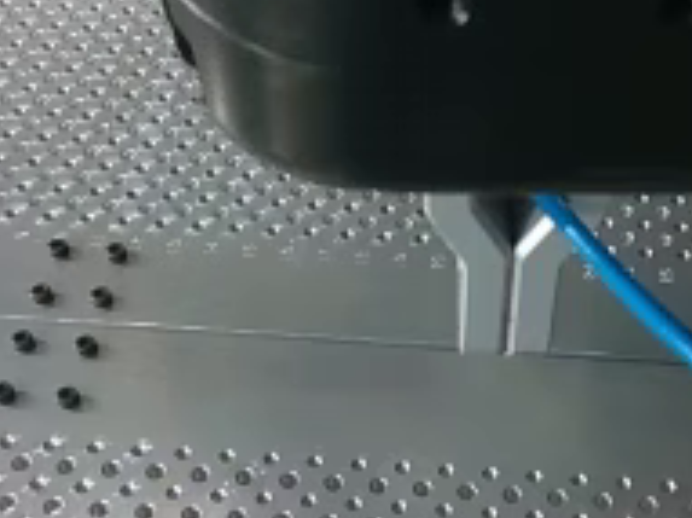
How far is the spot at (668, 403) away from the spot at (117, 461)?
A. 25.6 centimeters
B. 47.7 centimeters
A.
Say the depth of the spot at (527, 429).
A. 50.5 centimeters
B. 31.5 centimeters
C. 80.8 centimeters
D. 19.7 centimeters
A.
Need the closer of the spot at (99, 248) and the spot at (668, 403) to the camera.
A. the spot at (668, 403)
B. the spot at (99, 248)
A.
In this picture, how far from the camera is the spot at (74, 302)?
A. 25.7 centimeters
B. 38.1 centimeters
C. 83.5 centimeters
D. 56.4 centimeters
D.
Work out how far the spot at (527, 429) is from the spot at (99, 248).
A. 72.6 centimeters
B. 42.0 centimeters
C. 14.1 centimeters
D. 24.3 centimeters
D.
